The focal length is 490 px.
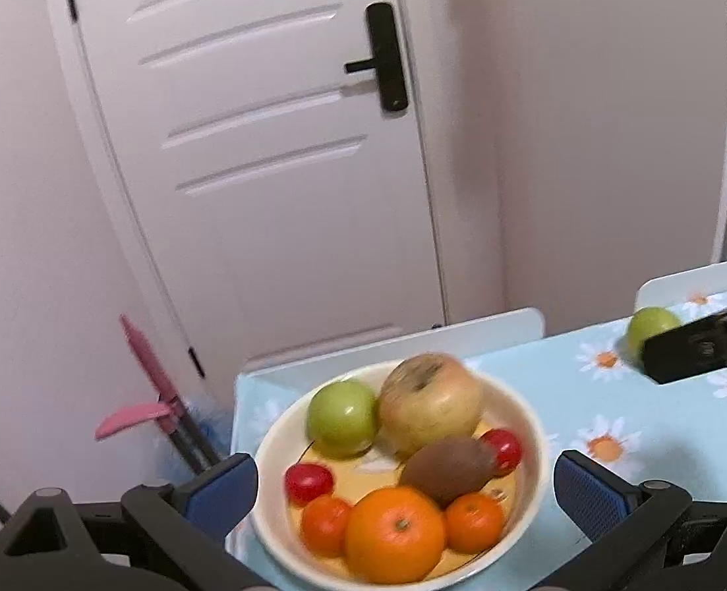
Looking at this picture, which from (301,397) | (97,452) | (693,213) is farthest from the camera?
(97,452)

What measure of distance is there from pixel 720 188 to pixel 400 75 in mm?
816

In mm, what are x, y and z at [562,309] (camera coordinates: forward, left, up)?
(1056, -450, -27)

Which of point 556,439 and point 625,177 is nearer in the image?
point 556,439

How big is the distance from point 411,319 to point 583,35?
0.964 m

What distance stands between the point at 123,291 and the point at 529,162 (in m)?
1.037

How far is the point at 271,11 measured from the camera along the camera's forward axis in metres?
1.000

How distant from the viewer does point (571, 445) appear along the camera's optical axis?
0.325 m

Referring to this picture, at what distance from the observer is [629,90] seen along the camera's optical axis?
593 millimetres

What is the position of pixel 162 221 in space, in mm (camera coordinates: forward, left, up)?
(1202, 524, 200)

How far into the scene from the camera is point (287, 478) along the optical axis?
315 millimetres

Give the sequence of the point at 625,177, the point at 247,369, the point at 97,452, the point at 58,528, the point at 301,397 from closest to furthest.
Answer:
the point at 58,528 < the point at 301,397 < the point at 625,177 < the point at 97,452 < the point at 247,369

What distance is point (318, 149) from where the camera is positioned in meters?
1.177

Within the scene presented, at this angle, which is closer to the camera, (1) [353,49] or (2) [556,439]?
(2) [556,439]

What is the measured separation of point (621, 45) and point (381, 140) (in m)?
0.689

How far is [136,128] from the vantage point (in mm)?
1079

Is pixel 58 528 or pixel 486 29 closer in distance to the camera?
pixel 58 528

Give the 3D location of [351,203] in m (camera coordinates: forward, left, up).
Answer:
(1.254, 0.032, 0.235)

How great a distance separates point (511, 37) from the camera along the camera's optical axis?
922mm

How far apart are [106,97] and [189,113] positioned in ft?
0.746

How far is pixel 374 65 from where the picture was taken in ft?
3.520

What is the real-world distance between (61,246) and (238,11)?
0.652 metres

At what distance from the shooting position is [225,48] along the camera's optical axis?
1.027 m
